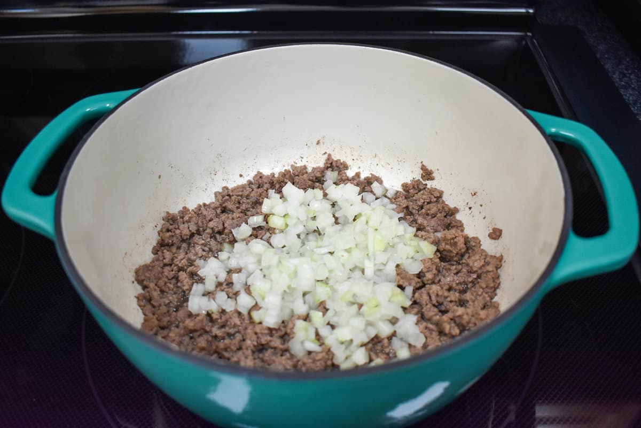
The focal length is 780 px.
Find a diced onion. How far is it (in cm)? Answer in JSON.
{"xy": [322, 271], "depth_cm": 47.5}
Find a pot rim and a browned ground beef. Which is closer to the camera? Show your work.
Pot rim: pixel (331, 373), depth ≈ 33.6 cm
Browned ground beef: pixel (263, 345), depth ≈ 44.3 cm
Depths: 33.6 < 44.3
Answer: pot rim
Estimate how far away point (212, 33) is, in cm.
59.4
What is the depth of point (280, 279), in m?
0.471
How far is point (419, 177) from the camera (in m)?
0.541
